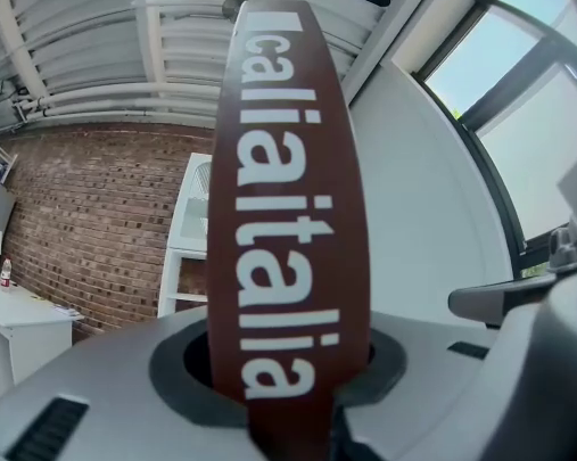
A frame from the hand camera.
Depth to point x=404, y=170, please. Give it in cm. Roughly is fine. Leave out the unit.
95
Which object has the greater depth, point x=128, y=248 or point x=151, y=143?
point x=151, y=143
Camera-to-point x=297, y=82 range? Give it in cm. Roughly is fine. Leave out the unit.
6
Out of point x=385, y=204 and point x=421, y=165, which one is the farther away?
point x=385, y=204
